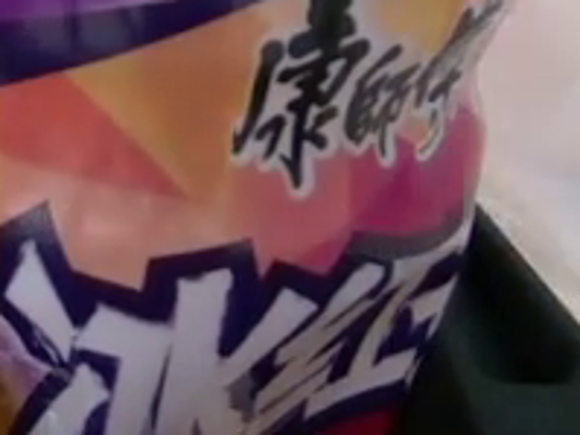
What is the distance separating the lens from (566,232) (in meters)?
0.183

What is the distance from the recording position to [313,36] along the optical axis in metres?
0.066

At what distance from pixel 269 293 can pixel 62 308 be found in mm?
16

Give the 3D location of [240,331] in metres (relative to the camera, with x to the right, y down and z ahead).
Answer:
(-0.004, 0.009, 0.076)

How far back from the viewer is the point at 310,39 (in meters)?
0.066

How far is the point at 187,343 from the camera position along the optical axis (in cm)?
7.5

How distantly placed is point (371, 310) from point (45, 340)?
2.7 centimetres

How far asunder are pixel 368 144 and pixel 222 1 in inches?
0.67

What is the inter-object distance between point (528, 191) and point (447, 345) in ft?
0.302

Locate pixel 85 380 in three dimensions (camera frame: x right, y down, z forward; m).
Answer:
(-0.016, 0.013, 0.075)

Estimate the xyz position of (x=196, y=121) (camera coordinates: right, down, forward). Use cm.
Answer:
(-0.6, -0.7, 6.6)

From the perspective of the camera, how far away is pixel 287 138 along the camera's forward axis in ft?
0.227

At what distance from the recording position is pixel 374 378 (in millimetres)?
89

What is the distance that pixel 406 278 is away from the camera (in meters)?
0.083

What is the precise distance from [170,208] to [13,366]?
0.065 ft

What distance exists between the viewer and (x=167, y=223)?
6.9 centimetres

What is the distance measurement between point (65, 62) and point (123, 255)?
1.5 cm

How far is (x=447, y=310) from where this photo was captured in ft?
0.310
